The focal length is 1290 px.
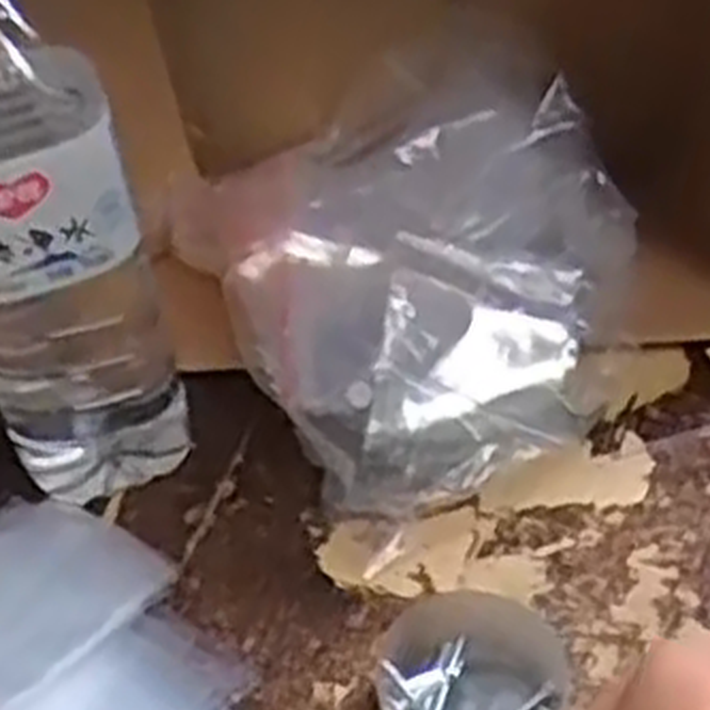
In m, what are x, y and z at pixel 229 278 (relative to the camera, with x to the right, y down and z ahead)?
(-0.048, -0.029, 0.497)

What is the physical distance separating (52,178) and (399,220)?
17.0 cm

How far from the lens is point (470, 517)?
44.8 centimetres

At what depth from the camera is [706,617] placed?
0.41 metres

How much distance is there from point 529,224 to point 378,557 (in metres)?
0.15

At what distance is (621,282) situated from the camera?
0.49 metres

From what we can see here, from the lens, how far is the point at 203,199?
1.852ft

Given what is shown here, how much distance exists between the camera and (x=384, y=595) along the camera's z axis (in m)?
0.43

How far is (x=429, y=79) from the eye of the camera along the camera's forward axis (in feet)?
1.84

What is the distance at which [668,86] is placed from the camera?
588mm

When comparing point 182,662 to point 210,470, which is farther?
point 210,470

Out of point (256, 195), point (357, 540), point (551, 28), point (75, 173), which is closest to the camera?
point (75, 173)

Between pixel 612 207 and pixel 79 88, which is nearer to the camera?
pixel 79 88

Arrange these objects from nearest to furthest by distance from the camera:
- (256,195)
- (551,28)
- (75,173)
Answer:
(75,173)
(256,195)
(551,28)

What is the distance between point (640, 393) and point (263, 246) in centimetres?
15.5

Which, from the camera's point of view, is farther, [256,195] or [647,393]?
[256,195]

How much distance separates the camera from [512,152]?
0.51 meters

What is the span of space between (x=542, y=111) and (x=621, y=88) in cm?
9.6

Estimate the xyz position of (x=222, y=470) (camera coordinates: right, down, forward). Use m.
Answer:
(-0.049, 0.043, 0.480)

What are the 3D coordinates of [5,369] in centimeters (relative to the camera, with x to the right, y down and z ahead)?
(-11.5, 0.5, 43.0)

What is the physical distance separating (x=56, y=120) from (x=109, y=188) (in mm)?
40

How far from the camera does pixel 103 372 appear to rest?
1.467 ft

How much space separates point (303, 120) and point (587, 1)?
14.0 cm
